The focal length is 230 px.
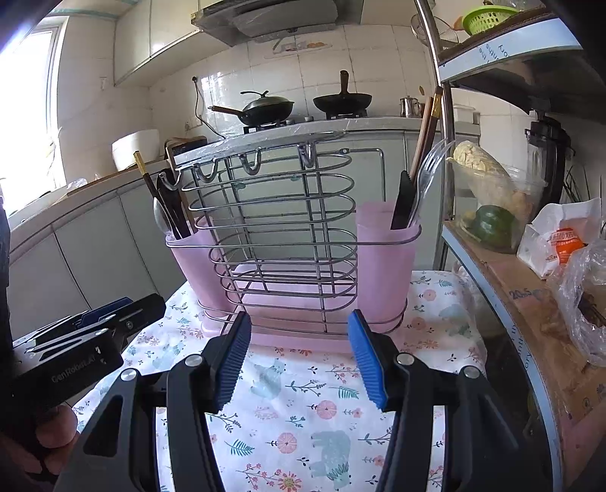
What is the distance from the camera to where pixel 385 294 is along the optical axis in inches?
8.18

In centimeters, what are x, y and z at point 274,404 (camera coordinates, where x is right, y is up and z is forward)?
(-2.9, -15.8, 21.5)

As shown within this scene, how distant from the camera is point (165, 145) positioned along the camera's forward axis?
1112 millimetres

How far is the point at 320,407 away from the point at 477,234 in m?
0.417

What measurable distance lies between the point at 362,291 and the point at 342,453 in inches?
6.40

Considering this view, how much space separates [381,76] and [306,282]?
1465 millimetres

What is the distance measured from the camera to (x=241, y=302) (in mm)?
301

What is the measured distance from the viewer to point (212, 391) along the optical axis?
0.065 m

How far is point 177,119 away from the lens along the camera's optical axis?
1380 mm

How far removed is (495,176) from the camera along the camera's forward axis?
332 millimetres

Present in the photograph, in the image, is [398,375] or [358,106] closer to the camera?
[398,375]

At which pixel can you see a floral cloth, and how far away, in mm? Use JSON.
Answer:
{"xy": [303, 409], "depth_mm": 207}

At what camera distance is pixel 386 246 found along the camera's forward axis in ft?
0.598

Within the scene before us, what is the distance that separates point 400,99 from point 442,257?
956 millimetres

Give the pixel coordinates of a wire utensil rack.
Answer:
[280, 235]

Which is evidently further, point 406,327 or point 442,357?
point 406,327

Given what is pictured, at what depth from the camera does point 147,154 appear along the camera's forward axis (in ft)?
3.347

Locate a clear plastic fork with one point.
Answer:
(430, 170)

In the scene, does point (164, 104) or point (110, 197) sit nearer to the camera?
point (110, 197)

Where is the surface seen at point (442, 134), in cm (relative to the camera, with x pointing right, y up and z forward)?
(32.5, 28.2, 41.3)
